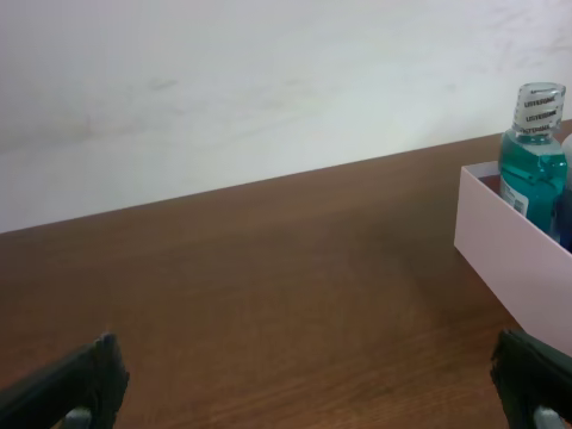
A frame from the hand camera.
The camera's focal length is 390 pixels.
tcp to the green mouthwash bottle at [533, 161] along the approach axis, how far
[centimetres]

20.9cm

In which direction and by how much should the end effector translate sideways to align with the green mouthwash bottle at [533, 161] (centimetres)?

16.6cm right

